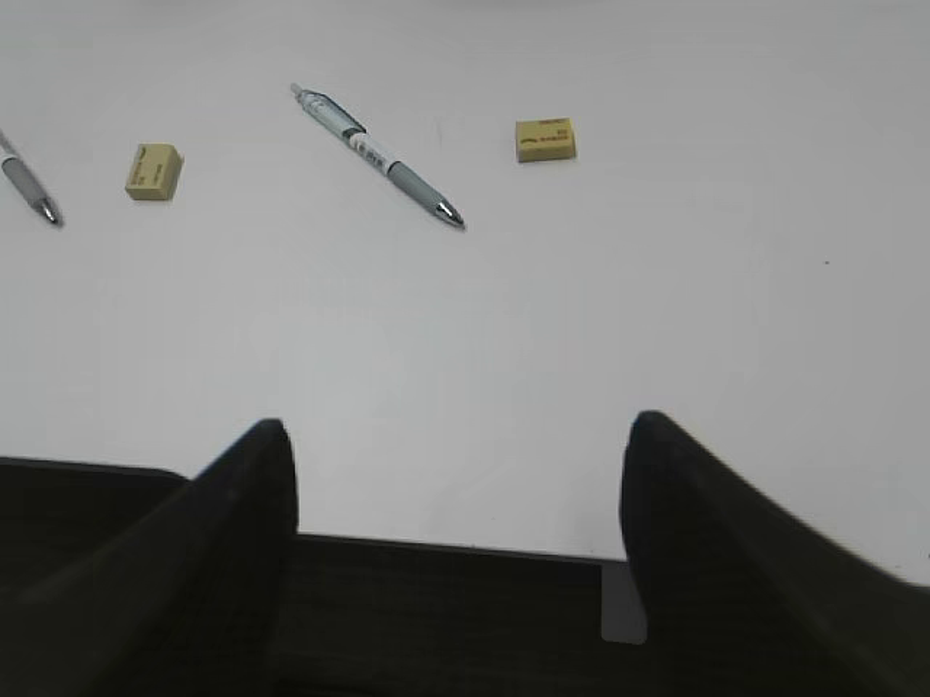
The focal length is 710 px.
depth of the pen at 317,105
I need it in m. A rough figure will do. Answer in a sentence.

Looking through the camera, the pen at 317,105 is about 0.43 m away.

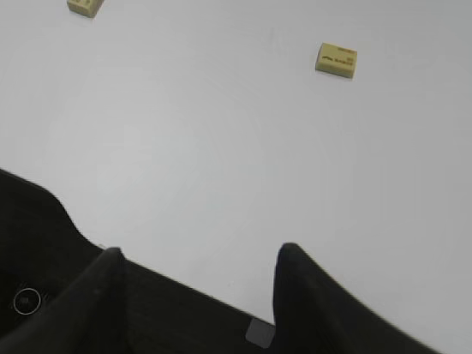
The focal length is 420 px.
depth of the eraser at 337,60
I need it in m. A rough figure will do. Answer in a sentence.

Looking through the camera, the eraser at 337,60 is about 0.36 m away.

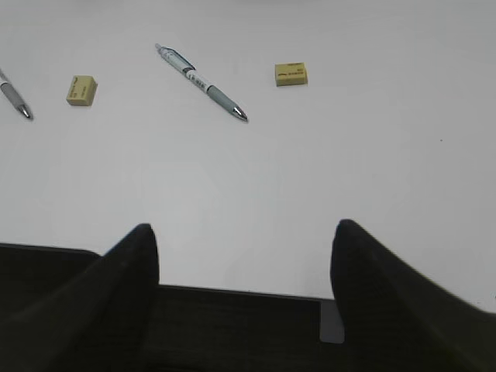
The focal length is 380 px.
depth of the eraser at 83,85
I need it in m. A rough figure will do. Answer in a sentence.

Looking through the camera, the eraser at 83,85 is about 0.41 m away.

